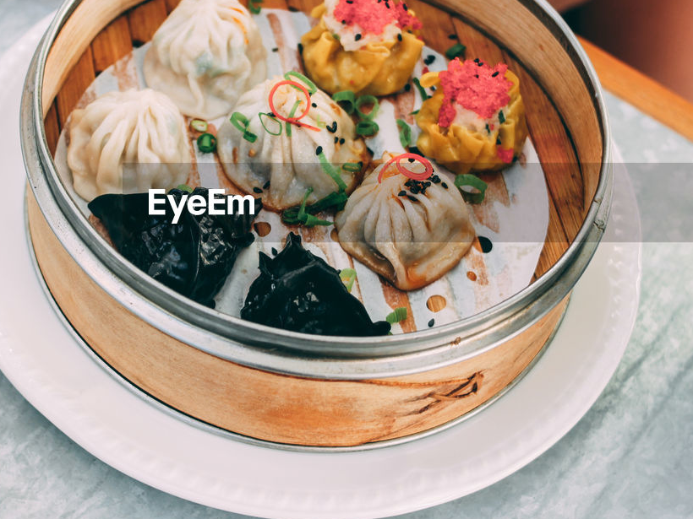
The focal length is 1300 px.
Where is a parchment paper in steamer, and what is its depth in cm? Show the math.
Pixel: (380, 299)
Endpoints: (90, 87), (532, 268)
Size in the image = √((532 - 90)² + (268 - 87)²) = 478 px
Actual size ≈ 18.1 cm
Depth = focal length · actual size / size in the image = 1300 · 18.1 / 478 = 49.2 cm
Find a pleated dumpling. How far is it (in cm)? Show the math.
Pixel: (291, 143)
Endpoints: (220, 127), (366, 161)
Size in the image = √((366 - 220)² + (161 - 127)²) = 150 px
Actual size ≈ 5.9 cm
Depth = focal length · actual size / size in the image = 1300 · 5.9 / 150 = 51.1 cm
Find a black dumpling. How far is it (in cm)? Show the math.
Pixel: (177, 243)
Endpoints: (89, 208), (234, 261)
Size in the image = √((234 - 89)² + (261 - 208)²) = 154 px
Actual size ≈ 5.5 cm
Depth = focal length · actual size / size in the image = 1300 · 5.5 / 154 = 46.4 cm
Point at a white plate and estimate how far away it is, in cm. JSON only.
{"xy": [220, 457], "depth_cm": 44.5}
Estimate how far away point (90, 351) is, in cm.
46.2
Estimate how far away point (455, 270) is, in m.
0.486
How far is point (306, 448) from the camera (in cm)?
44.7
